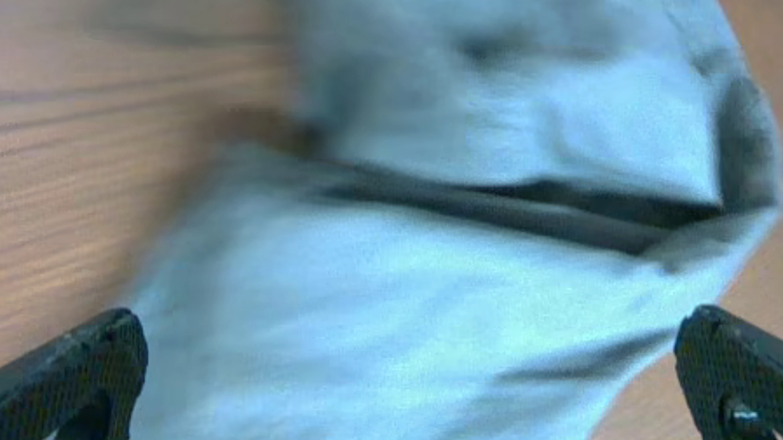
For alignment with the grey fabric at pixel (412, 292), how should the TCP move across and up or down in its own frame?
left: 0.1 cm; down: 9.2 cm
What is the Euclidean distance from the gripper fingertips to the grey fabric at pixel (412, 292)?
14.8 cm
